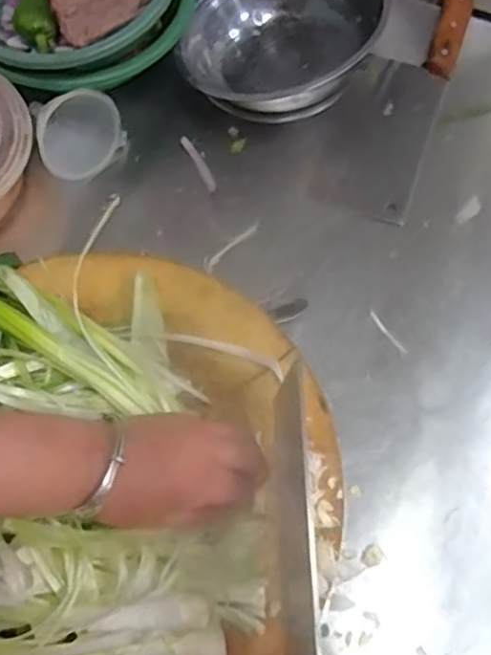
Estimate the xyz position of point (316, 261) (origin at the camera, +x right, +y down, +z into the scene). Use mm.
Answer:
(67, -62, 620)

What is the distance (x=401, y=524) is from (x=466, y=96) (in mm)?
433

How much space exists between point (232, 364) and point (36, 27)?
1.173 ft

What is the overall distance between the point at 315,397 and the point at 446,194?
0.268 meters

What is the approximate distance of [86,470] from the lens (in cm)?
39.3

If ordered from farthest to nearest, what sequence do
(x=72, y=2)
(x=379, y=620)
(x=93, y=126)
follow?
(x=93, y=126)
(x=72, y=2)
(x=379, y=620)

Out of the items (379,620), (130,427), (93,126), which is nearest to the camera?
(130,427)

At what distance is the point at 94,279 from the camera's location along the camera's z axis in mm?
537

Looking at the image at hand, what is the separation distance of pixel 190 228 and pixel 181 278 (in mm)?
104

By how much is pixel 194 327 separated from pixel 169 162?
0.216m

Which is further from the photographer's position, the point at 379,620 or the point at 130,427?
the point at 379,620

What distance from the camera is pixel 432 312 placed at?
1.966ft

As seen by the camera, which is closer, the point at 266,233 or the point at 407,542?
the point at 407,542

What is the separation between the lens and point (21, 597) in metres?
0.389

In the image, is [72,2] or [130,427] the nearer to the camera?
[130,427]

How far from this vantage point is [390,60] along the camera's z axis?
0.667 metres

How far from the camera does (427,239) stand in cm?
62.4

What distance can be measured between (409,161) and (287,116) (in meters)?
0.134

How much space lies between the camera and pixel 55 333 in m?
0.470

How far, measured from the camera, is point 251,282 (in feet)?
2.013

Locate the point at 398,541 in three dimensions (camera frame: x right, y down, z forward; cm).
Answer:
(12.1, 16.7, 52.9)

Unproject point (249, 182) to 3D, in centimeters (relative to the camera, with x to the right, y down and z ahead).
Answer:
(0.4, -14.6, 65.9)

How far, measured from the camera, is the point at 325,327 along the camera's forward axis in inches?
23.38
